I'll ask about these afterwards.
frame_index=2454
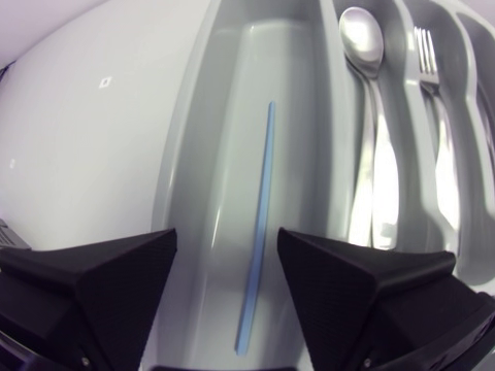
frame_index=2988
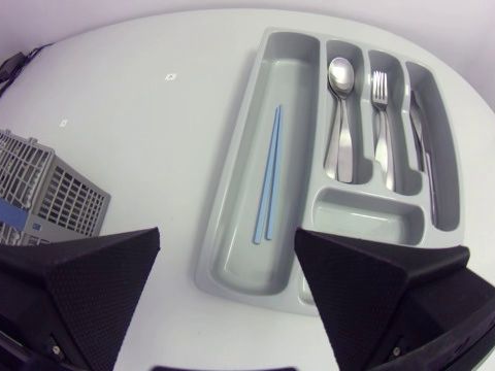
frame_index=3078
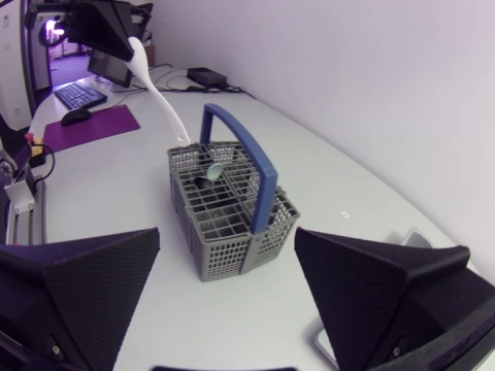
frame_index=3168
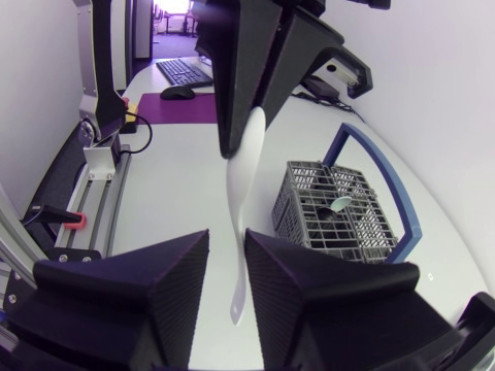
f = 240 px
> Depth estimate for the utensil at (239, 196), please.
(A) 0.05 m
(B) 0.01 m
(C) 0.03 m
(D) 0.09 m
D
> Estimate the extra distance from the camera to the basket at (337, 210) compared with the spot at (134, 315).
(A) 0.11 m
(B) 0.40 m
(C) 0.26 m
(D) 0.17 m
C
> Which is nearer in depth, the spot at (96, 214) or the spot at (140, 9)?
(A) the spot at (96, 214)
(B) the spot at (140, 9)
A
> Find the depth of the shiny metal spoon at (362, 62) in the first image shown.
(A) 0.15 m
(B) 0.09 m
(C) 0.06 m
A
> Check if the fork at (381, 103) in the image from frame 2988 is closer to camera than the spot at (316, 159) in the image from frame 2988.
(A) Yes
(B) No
B
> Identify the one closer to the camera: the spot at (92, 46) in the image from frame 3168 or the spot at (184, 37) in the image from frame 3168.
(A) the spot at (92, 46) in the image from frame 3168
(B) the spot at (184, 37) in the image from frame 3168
A
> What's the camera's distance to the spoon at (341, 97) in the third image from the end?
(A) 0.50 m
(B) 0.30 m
B
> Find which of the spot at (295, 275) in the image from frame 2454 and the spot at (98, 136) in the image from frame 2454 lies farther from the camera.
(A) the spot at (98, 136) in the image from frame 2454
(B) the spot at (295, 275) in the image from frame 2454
A
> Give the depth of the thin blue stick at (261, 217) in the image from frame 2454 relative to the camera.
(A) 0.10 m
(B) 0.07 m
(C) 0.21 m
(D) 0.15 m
D
